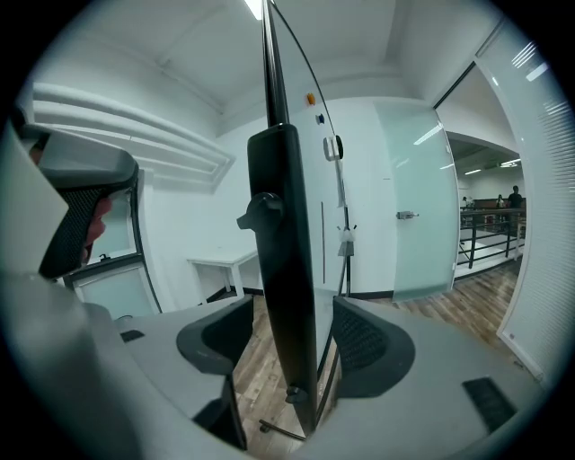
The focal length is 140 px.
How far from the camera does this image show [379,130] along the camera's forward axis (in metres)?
1.13

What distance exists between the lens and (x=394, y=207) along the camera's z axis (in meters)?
1.21

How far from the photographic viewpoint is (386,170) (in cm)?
118.5

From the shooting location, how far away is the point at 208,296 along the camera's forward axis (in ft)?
5.64

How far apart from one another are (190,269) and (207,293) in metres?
0.47

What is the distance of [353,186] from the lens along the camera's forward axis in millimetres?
1330

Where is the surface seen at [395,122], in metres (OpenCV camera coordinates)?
(1.208, -1.220, 1.047)

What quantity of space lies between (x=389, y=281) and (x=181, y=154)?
115.34 inches

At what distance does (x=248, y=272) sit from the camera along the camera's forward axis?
6.087 feet

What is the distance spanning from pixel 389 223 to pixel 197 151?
232.7 centimetres

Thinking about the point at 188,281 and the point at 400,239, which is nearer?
the point at 400,239

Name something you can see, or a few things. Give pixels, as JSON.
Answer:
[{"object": "clamp knob", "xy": [259, 213]}, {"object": "stand", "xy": [287, 269]}]

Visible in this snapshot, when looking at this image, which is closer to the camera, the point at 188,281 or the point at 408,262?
the point at 408,262

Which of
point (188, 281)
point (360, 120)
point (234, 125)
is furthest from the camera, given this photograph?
point (234, 125)

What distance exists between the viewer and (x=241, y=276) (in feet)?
6.31

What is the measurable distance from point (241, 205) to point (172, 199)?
0.87m

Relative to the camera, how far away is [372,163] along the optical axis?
4.027 feet

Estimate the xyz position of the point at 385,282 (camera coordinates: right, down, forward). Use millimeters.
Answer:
(1140, 610, 1339)
